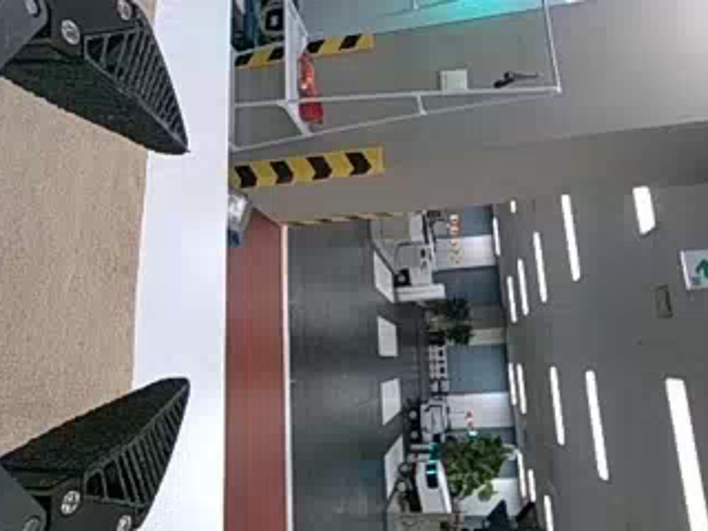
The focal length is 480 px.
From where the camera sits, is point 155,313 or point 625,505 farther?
point 625,505

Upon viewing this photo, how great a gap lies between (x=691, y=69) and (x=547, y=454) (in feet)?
28.463

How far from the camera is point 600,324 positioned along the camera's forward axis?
5.324m

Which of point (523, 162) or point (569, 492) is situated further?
point (569, 492)

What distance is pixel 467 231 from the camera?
1339.5 cm

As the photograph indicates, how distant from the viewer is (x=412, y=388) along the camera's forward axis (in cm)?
1018.6

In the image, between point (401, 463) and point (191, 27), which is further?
point (401, 463)

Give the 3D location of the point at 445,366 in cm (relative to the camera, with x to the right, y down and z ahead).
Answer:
(252.3, 275.4, 1306.1)

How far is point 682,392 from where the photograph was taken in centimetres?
337.7

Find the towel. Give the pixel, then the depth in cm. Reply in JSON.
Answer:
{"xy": [65, 242], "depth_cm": 33.5}

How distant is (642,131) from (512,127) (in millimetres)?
557

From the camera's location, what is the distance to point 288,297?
11.157ft

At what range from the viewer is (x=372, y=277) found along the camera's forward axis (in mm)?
6821

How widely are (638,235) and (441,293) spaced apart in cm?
539.0

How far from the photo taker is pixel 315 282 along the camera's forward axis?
13.291 ft

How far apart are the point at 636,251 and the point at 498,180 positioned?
93.83 inches

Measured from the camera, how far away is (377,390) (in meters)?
6.281

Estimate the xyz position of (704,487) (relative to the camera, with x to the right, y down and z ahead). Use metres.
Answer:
(2.429, 1.541, 3.199)
